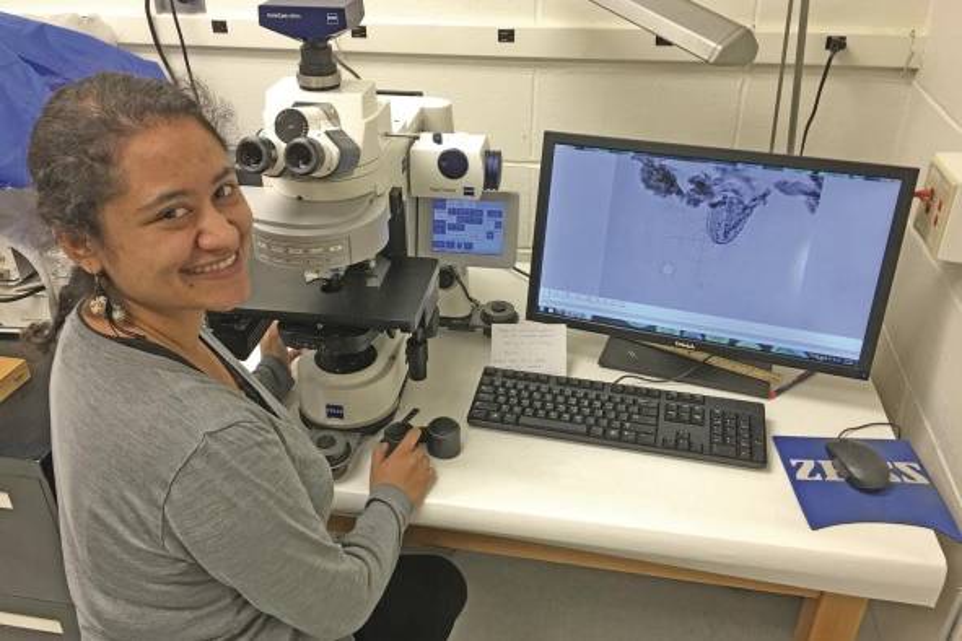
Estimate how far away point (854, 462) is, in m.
1.141
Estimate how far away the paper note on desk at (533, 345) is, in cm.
140.3
